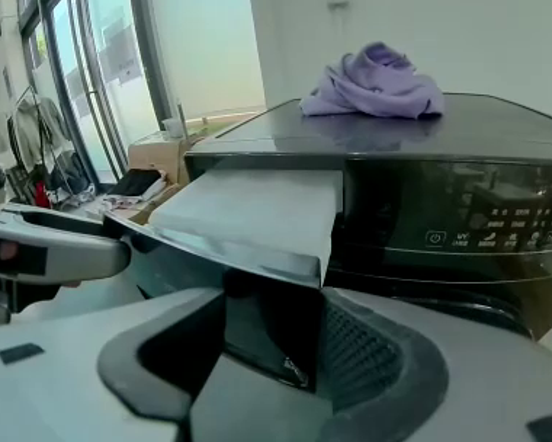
From where the camera stands, is point 331,269 or point 161,182 closer? point 331,269
From where the camera stands, is point 138,79 or point 374,105 closer? point 374,105
From where the camera stands, is point 233,186 or point 198,112 closer? point 233,186
Work out how far point 268,26 is from the camera's viewpoint. 69.6 cm
Give the 3D distance separating point 374,105 and point 331,269. 22.5 cm
